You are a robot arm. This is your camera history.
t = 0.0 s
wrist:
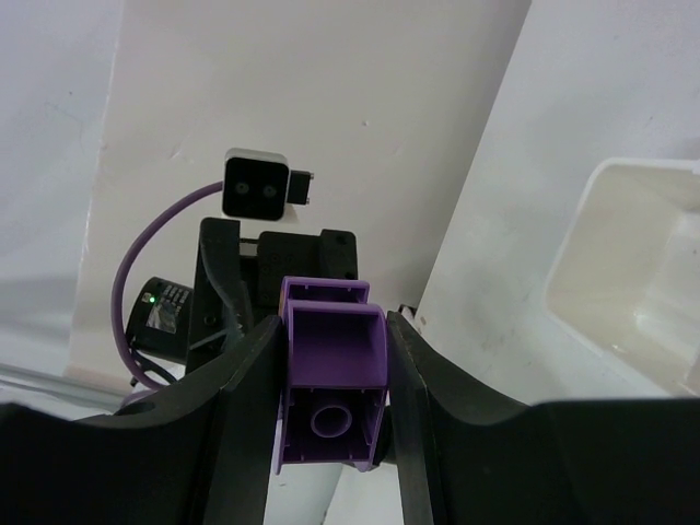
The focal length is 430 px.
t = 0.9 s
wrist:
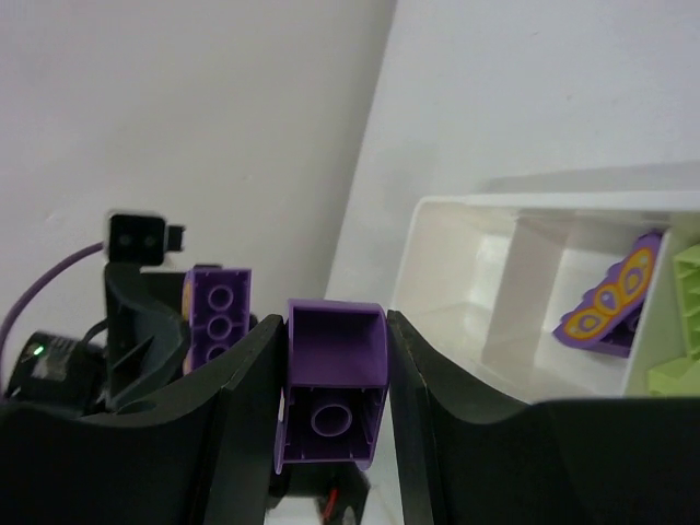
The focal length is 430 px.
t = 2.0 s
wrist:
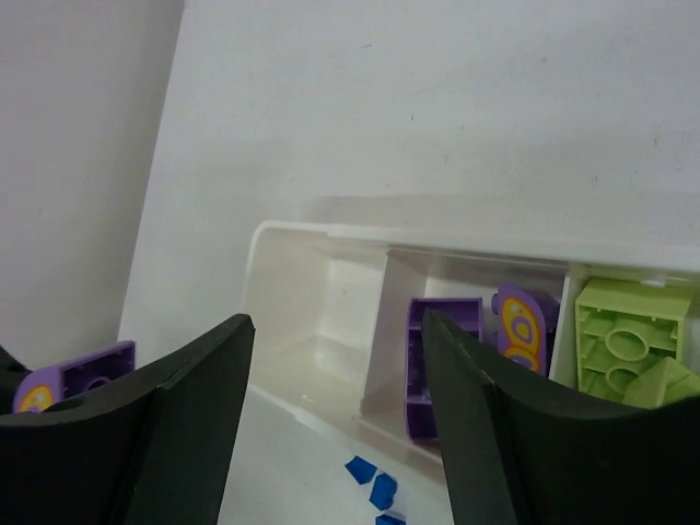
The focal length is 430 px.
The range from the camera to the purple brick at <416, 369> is 18.4 cm.
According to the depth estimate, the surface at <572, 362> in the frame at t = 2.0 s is 15.7 cm from the camera.
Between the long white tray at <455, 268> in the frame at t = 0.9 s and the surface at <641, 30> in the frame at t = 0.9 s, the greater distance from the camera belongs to the long white tray at <455, 268> in the frame at t = 0.9 s.
